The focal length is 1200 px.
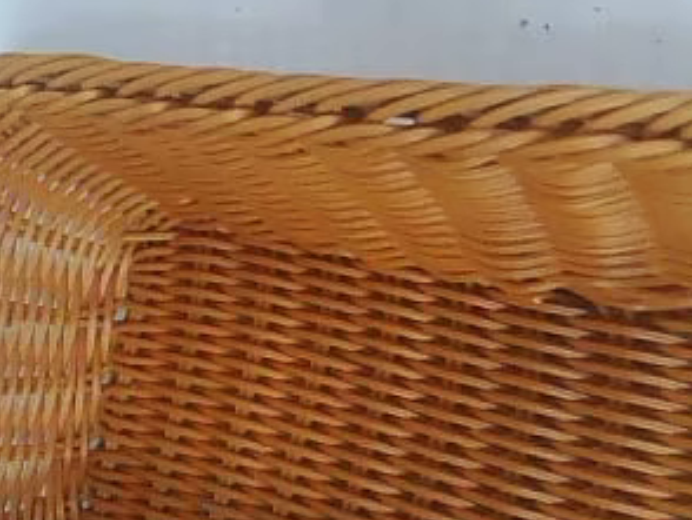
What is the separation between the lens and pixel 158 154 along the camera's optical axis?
1.051 ft

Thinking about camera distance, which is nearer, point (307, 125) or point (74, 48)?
point (307, 125)

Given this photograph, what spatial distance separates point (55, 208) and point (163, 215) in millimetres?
35

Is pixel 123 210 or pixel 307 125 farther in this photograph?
pixel 123 210

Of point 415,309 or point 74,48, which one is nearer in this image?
point 415,309

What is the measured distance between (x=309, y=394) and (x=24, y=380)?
0.09 meters

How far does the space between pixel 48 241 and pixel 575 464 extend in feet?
0.55

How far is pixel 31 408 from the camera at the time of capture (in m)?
0.37

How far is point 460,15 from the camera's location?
35.6 cm

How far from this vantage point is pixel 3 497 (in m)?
0.36

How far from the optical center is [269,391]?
1.167ft

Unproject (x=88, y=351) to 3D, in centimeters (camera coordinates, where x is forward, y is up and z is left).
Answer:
(38.1, -2.9, 8.3)

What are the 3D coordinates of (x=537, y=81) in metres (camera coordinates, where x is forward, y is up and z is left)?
(0.341, 0.048, -0.052)

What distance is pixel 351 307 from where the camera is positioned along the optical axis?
0.35m

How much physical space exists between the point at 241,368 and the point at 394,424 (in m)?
0.05

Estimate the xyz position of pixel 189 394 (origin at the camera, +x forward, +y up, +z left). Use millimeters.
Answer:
(369, -42, 48)

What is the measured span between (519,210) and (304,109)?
5.4cm

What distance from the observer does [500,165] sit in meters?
0.26

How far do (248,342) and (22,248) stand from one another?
0.07 meters

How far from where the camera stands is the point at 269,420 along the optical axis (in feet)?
1.16

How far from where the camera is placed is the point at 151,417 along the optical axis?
37.4cm
